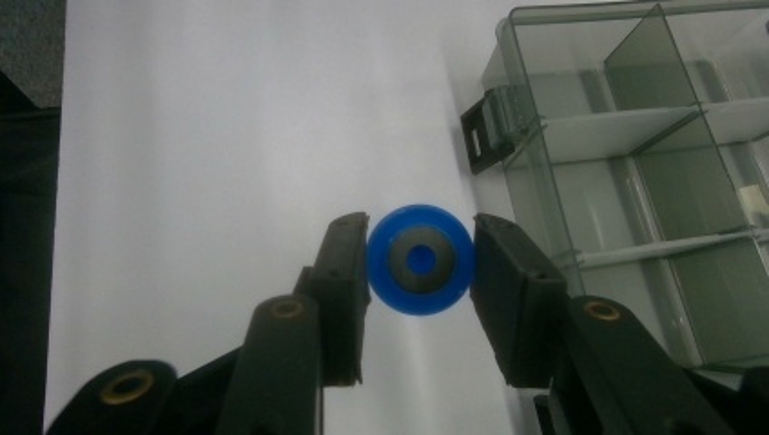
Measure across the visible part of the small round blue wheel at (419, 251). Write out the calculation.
Real size ≈ 2.6 cm
Edges: (419, 205), (419, 314)
Size in pixels = 314 - 205 = 109 px
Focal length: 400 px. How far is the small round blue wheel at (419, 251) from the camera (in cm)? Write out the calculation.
Depth = focal length * real size / size in pixels = 400 * 2.6 / 109 = 9.5 cm
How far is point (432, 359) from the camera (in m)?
0.155
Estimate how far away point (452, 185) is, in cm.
17.5
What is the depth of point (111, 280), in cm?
15.2
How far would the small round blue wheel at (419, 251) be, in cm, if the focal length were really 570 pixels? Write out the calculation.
Depth = focal length * real size / size in pixels = 570 * 2.6 / 109 = 13.6 cm
